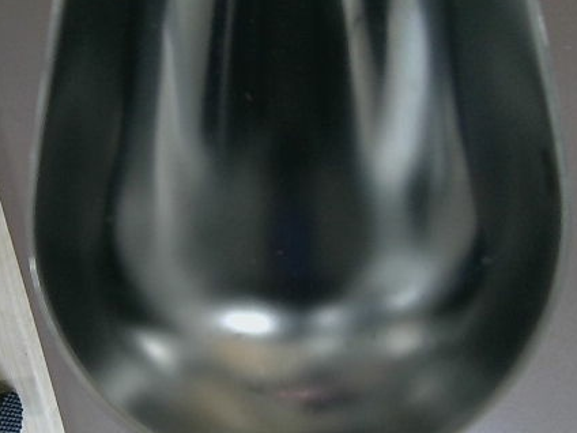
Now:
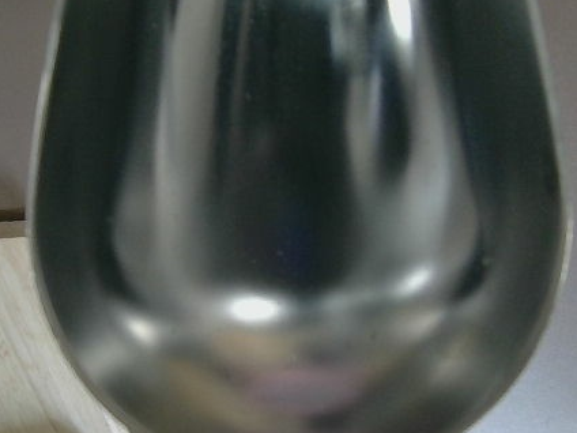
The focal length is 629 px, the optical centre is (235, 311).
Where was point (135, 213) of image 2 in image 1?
moved
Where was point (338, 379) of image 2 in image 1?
moved
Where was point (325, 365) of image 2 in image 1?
moved
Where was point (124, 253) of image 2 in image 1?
moved
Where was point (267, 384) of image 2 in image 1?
moved
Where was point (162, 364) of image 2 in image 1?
moved
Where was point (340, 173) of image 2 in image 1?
moved
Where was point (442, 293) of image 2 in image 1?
moved
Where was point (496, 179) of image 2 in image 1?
on the gripper
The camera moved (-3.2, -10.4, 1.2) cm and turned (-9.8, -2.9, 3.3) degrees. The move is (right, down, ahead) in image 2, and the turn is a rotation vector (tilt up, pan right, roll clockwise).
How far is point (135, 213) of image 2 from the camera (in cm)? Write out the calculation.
Same point in image 1: it moved, so can't triangulate
Depth ≈ 11.2 cm
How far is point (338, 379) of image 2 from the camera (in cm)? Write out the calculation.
Same point in image 1: it moved, so can't triangulate
Depth ≈ 10.0 cm
